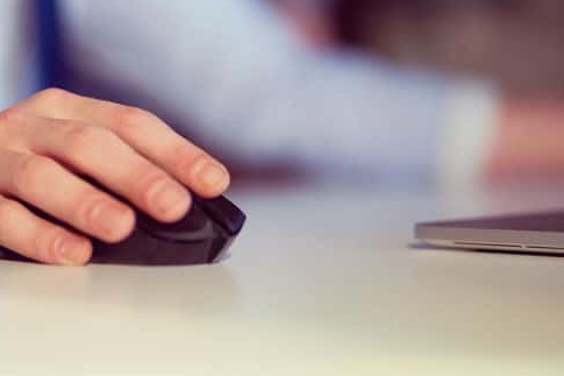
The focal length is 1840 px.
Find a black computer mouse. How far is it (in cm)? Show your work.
Location: (175, 238)
Edge pixels: (0, 249), (244, 221)
Size in the image = sqrt((244 - 0)^2 + (249 - 221)^2) = 246 px
True size: about 10.2 cm
Depth = focal length * true size / size in the image = 1840 * 10.2 / 246 = 76.3 cm
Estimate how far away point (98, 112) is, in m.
0.795
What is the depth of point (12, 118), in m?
0.794
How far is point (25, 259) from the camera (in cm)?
79.1
